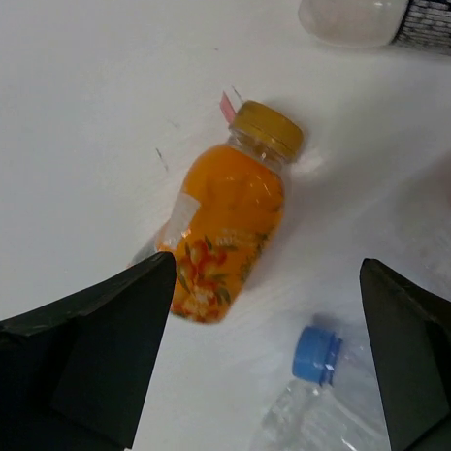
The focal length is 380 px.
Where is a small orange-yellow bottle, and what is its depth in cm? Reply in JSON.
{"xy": [228, 209], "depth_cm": 18.9}
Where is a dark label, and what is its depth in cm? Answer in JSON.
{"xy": [448, 19], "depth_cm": 16.8}
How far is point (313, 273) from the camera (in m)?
0.246
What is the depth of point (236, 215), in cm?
19.0
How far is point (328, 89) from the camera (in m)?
0.226
